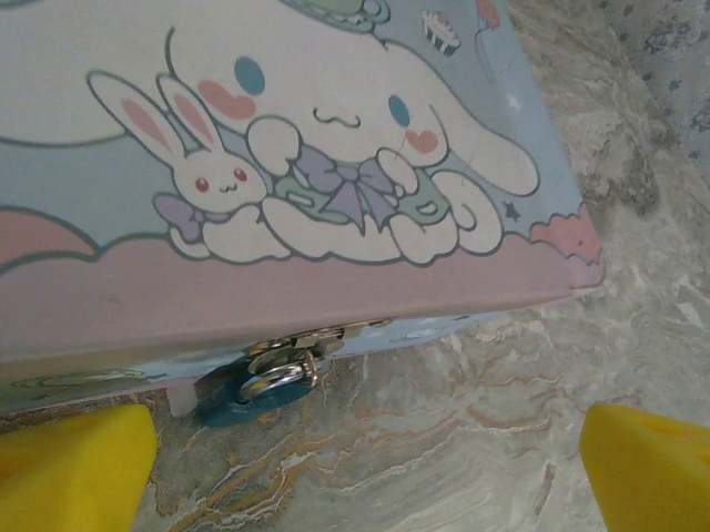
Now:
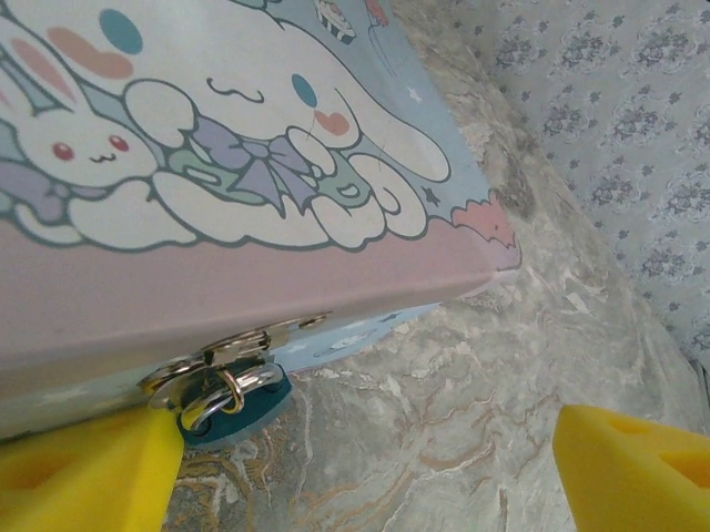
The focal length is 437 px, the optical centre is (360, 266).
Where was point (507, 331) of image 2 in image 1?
[591, 323]
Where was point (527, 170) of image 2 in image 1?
[657, 166]
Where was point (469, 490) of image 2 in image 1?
[514, 453]
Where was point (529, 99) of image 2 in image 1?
[678, 89]
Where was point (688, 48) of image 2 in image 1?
out of view
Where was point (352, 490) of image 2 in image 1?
[397, 416]
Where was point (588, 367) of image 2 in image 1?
[687, 381]
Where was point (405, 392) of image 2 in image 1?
[465, 350]
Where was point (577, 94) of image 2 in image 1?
out of view
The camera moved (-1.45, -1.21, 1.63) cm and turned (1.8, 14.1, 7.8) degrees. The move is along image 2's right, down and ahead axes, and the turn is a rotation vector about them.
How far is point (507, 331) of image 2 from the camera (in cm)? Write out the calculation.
Match in image 1: (591, 323)
Lens distortion: small
With the camera's turn undone = (591, 323) rotated by (-1.8, -14.1, -7.8) degrees = (474, 309)
Shift in x = 474 - 507 = -33 px
Pixels from centre = 474 - 360 = 114 px
Depth = (focal length * move right - pixels from centre * move ahead) / shift = (437 * (-1.45) - 114 * 1.63) / (-33) = (-633.65 - 185.82) / (-33) = -819.47 / (-33) = 24.8 cm
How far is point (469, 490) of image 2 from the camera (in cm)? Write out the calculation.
Match in image 1: (514, 453)
Lens distortion: small
With the camera's turn undone = (514, 453) rotated by (-1.8, -14.1, -7.8) degrees = (425, 443)
Shift in y = 443 - 490 = -47 px
Pixels from centre = 443 - 266 = 177 px
Depth = (focal length * move down - pixels from centre * move ahead) / shift = (437 * (-1.21) - 177 * 1.63) / (-47) = (-528.77 - 288.51) / (-47) = -817.28 / (-47) = 17.4 cm
